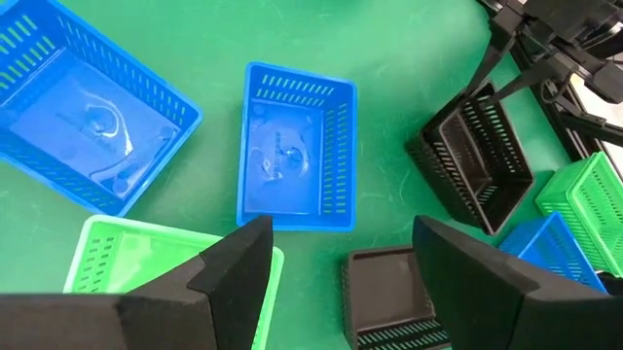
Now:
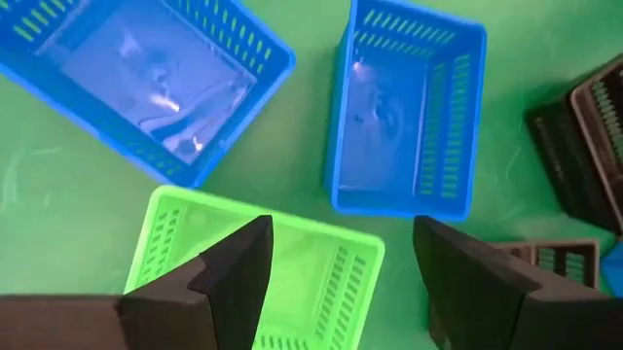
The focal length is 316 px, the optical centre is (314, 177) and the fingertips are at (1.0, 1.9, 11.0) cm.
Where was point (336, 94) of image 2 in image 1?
[242, 138]
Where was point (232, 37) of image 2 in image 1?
[155, 98]
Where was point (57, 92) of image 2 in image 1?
[7, 148]
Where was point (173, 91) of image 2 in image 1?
[110, 142]
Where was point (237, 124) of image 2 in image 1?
[157, 165]
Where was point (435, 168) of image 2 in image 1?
[331, 192]
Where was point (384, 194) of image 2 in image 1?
[293, 216]
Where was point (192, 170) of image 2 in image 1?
[123, 203]
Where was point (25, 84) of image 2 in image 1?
out of view
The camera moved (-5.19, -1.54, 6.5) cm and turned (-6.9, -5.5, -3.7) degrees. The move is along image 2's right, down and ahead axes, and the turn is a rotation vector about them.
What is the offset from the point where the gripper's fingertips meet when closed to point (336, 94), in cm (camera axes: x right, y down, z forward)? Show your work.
Same point in image 1: (242, 138)
Lens distortion: small
Corrected for the turn = (242, 138) rotated by (6.9, 5.5, 3.7) degrees = (276, 96)
Parallax in x = 276 − 336 = -60 px
Pixels from centre = 276 − 314 = -38 px
Depth = (focal length × move right − pixels from centre × move ahead) / parallax = (316 × (-5.19) − (-38) × 6.5) / (-60) = (-1640.04 − (-247)) / (-60) = -1393.04 / (-60) = 23.2 cm
Right of the camera = (x − centre x) × depth / focal length = (336 − 314) × 23.2 / 316 = 1.6 cm
Down from the camera = (y − centre y) × depth / focal length = (94 − 177) × 23.2 / 316 = -6.1 cm
From the fingertips = (right, down, depth) − fingertips = (1.6, -6.1, 23.2) − (1.0, 1.9, 11.0) = (0.6, -8.0, 12.2) cm
If I closed now, would that point be between the fingertips? no
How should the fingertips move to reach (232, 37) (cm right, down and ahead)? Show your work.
Same point in image 1: (155, 98)
Lens distortion: small
Corrected for the turn = (155, 98) rotated by (6.9, 5.5, 3.7) degrees = (193, 51)
Parallax in x = 193 − 232 = -39 px
Pixels from centre = 193 − 314 = -121 px
Depth = (focal length × move right − pixels from centre × move ahead) / parallax = (316 × (-5.19) − (-121) × 6.5) / (-39) = (-1640.04 − (-786.5)) / (-39) = -853.54 / (-39) = 21.9 cm
Right of the camera = (x − centre x) × depth / focal length = (232 − 314) × 21.9 / 316 = -5.7 cm
Down from the camera = (y − centre y) × depth / focal length = (37 − 177) × 21.9 / 316 = -9.7 cm
From the fingertips = (right, down, depth) − fingertips = (-5.7, -9.7, 21.9) − (1.0, 1.9, 11.0) = (-6.7, -11.6, 10.9) cm
If I closed now, would that point be between the fingertips? no
